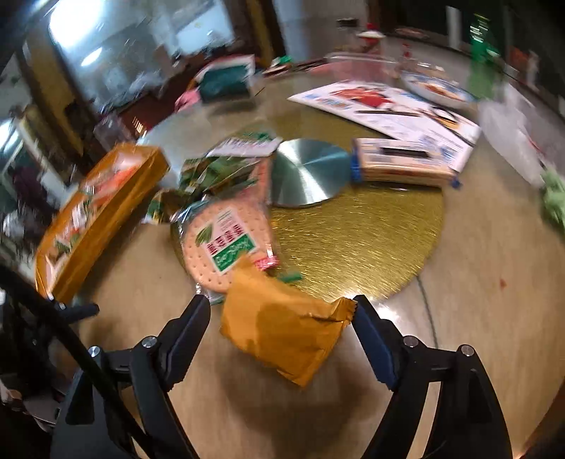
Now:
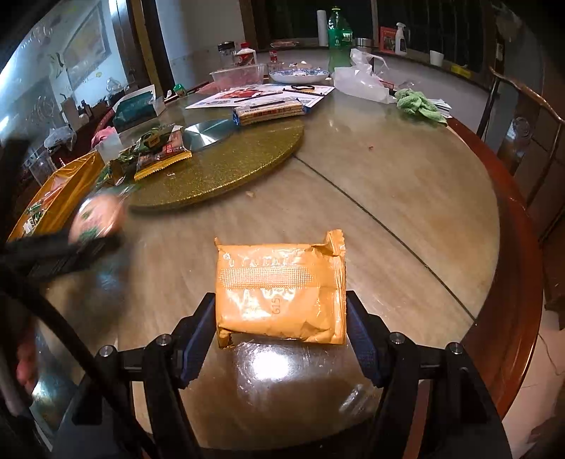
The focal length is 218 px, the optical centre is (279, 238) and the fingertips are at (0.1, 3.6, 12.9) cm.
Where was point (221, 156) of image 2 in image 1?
[324, 228]
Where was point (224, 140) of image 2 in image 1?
[331, 200]
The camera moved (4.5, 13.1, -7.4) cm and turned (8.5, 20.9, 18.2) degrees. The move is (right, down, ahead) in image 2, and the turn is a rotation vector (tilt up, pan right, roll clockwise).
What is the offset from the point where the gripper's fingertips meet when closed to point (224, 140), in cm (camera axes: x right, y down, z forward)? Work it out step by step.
In image 1: (331, 200)
Lens distortion: too large to triangulate
Depth ≈ 28.0 cm
Right of the camera ≈ -7.9 cm
Down from the camera ≈ -13.9 cm
From the fingertips = (right, down, depth) − fingertips = (-7.9, -13.9, 28.0) − (0.1, 3.6, 12.9) = (-8.0, -17.5, 15.1) cm
Between the fingers? no
